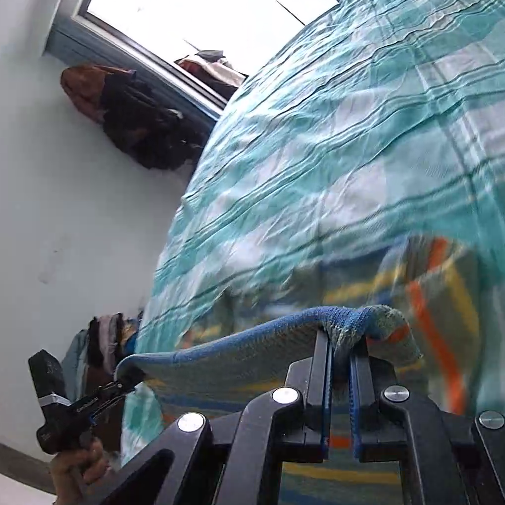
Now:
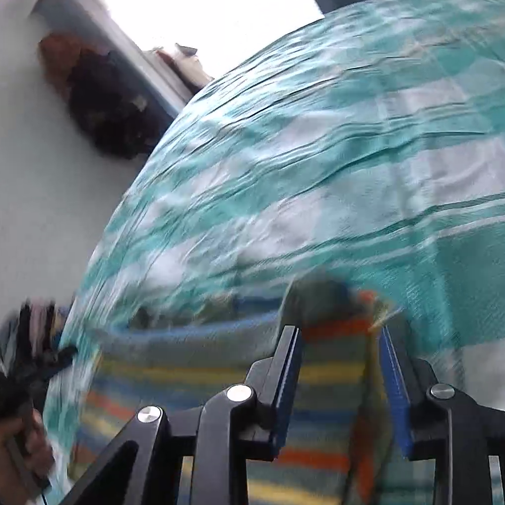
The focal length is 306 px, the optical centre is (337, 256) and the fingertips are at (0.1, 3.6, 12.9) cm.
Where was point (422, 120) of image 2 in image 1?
[462, 84]
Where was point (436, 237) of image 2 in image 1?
[494, 184]
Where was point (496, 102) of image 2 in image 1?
out of view
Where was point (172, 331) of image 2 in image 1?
[257, 307]
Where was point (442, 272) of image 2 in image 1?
[503, 213]
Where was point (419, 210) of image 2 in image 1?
[475, 163]
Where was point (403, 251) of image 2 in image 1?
[466, 200]
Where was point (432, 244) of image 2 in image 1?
[491, 191]
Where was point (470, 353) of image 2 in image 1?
out of view
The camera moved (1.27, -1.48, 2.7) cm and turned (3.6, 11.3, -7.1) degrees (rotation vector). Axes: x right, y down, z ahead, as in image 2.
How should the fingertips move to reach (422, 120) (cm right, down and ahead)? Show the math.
In image 1: (462, 84)
Lens distortion: too large to triangulate
Depth by eye ≈ 27.1 cm
Right of the camera ≈ 8.4 cm
Down from the camera ≈ -13.4 cm
Offset = (right, down, depth) - fingertips = (8.4, -13.4, 27.1) - (0.1, 3.6, 12.9) = (8.3, -17.0, 14.2) cm
If I closed now, would that point be between the fingertips? no
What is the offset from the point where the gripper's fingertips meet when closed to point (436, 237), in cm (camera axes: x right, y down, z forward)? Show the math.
In image 1: (494, 184)
Lens distortion: too large to triangulate
Depth by eye ≈ 18.7 cm
Right of the camera ≈ 6.3 cm
Down from the camera ≈ -1.2 cm
Offset = (right, down, depth) - fingertips = (6.3, -1.2, 18.7) - (0.1, 3.6, 12.9) = (6.2, -4.8, 5.8) cm
If I closed now, would that point be between the fingertips? no
